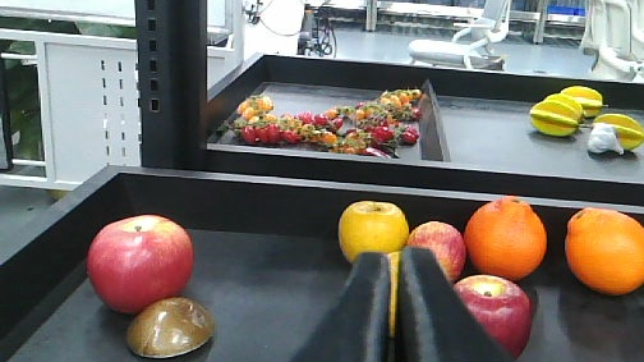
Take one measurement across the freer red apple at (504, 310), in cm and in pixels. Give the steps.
Real size ≈ 7.2 cm
Opposite edges: (470, 276), (530, 336)
Apparent size = √((530 - 470)² + (336 - 276)²) = 85 px
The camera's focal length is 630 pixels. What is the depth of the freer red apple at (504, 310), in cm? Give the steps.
Distance = focal length × real size / apparent size = 630 × 7.2 / 85 = 53.4 cm
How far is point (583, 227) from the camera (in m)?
0.700
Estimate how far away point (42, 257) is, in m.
0.609
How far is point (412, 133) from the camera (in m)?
1.188
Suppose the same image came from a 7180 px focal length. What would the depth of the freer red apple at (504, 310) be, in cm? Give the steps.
Distance = focal length × real size / apparent size = 7180 × 7.2 / 85 = 608.2 cm
